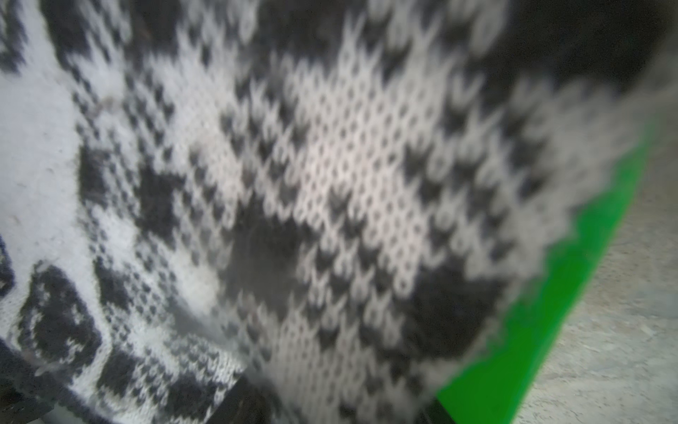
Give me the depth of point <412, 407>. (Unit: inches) 2.6in.
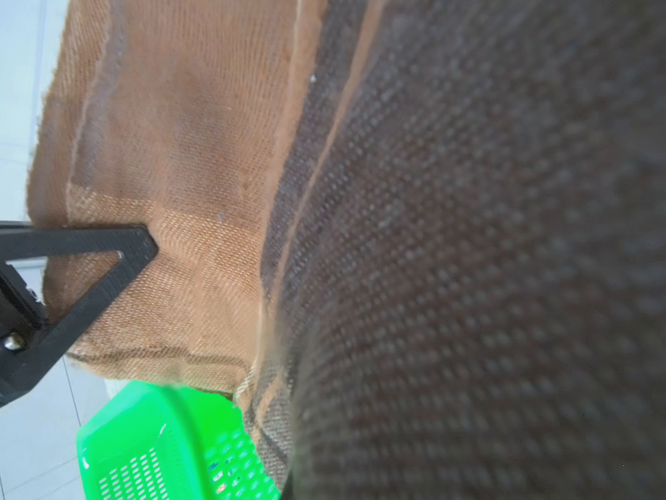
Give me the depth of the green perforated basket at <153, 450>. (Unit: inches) 15.7in.
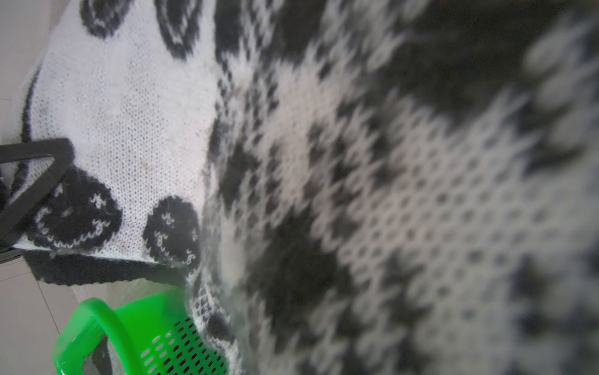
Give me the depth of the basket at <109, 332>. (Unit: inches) 7.2in.
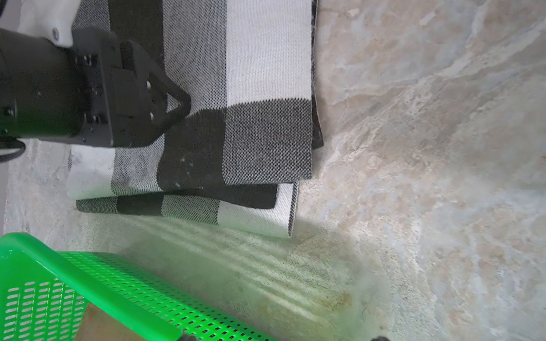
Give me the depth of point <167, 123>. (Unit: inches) 9.7in.
